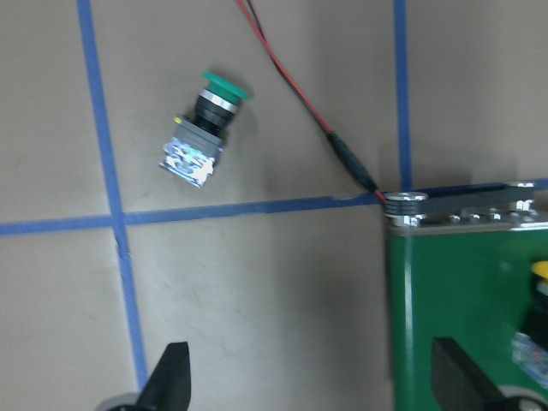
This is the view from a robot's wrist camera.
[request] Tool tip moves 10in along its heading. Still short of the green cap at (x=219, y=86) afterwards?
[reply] Nope
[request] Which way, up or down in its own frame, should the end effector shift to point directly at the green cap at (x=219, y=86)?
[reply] Up
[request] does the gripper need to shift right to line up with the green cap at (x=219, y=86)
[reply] Nope
